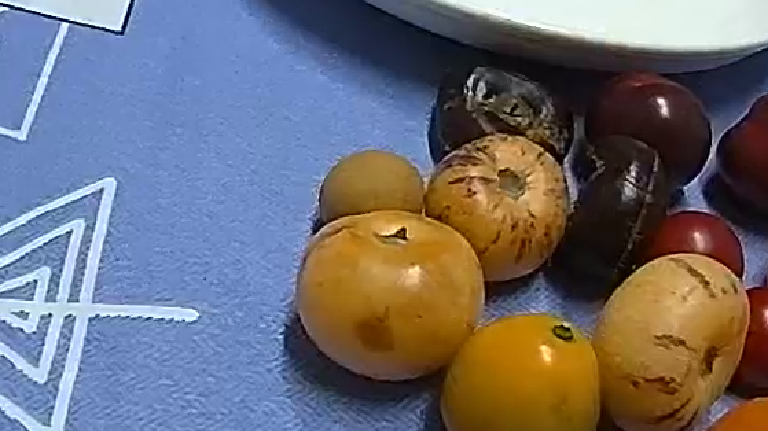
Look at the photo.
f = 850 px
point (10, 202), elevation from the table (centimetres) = 0.0
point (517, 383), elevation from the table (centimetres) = 3.0
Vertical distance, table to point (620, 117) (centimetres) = 2.6
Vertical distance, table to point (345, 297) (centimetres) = 3.1
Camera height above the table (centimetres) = 18.3
